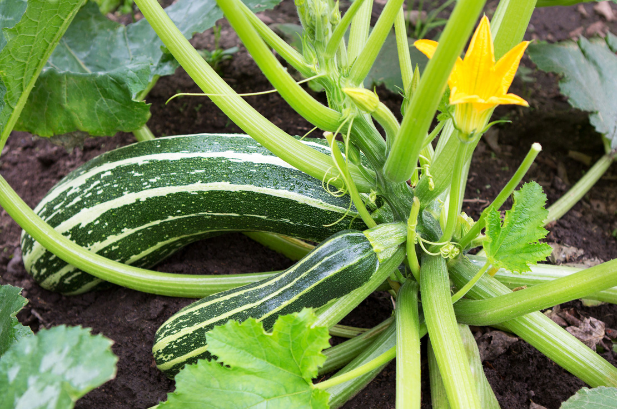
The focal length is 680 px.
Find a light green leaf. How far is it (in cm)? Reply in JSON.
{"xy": [518, 231], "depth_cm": 51.9}
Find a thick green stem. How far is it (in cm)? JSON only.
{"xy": [502, 194], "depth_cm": 55.6}
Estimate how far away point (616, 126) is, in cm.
77.7
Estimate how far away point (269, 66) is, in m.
0.472
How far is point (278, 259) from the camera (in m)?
0.772
